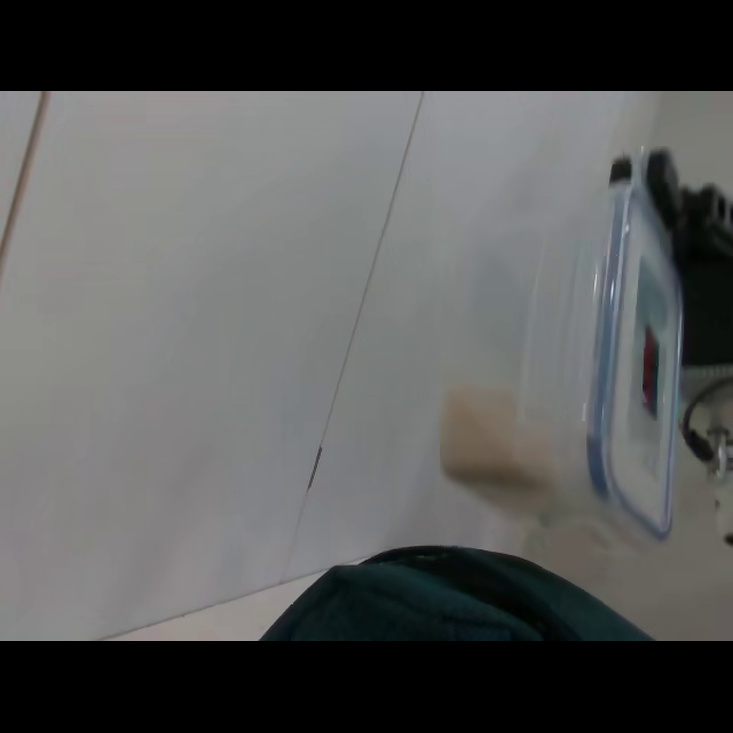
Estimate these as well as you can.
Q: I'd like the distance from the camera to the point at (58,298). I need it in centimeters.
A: 38.5 cm.
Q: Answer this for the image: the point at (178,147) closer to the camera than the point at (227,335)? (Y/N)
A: Y.
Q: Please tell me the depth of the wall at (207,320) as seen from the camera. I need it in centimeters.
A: 49.2 cm.
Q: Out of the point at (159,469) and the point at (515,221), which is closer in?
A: The point at (159,469).
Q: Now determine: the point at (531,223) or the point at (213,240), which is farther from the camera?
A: The point at (531,223).
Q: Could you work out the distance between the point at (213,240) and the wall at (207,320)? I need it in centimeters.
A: 5.6 cm.
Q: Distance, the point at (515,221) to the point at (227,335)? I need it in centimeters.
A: 57.8 cm.
